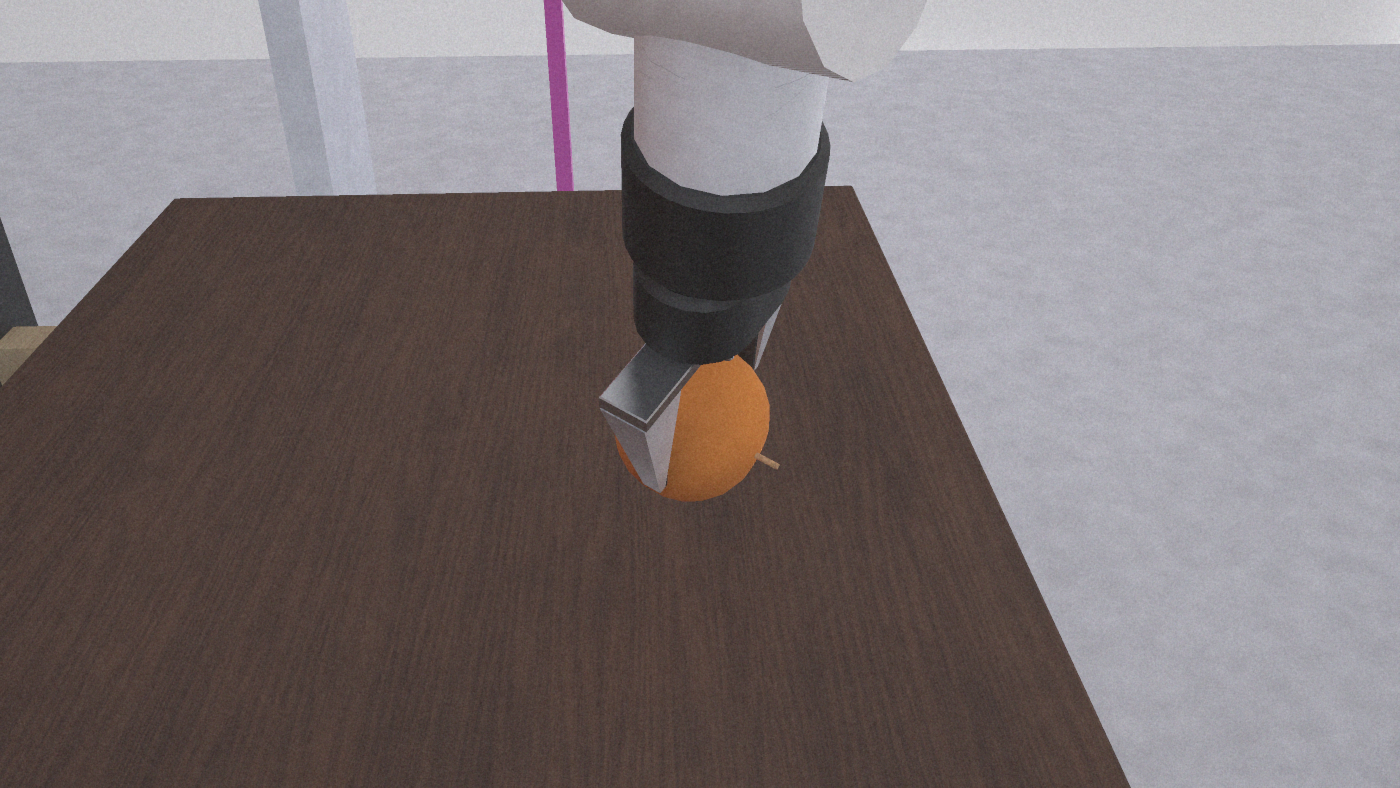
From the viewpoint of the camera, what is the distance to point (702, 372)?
426 mm

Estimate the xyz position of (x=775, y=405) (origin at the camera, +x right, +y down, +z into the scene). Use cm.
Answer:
(4.3, 0.7, 64.5)

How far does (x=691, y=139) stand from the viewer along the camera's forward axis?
0.987ft

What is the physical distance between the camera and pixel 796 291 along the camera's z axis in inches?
30.32

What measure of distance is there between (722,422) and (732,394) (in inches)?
0.47

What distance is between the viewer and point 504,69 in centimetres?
391.7

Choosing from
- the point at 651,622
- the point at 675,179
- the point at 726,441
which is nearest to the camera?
the point at 675,179

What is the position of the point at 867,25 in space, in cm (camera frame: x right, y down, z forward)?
(4.0, -8.7, 26.4)

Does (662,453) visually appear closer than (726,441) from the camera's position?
Yes

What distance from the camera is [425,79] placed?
3812 mm

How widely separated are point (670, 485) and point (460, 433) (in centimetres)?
22.4

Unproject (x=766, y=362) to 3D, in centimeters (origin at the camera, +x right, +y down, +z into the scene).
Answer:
(4.1, -1.9, 68.7)

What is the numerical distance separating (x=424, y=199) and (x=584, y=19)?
0.65 metres

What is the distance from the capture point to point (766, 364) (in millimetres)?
685

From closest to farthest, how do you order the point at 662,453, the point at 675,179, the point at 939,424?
the point at 675,179 < the point at 662,453 < the point at 939,424

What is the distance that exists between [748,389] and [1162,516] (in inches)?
59.91

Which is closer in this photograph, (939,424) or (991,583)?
(991,583)

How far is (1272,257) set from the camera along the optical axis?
101.99 inches

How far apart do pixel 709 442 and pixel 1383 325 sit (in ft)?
7.74

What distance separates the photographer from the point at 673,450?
422 mm

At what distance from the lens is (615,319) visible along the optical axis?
73.5cm

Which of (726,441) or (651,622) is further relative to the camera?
(651,622)

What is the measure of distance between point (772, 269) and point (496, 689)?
226 mm
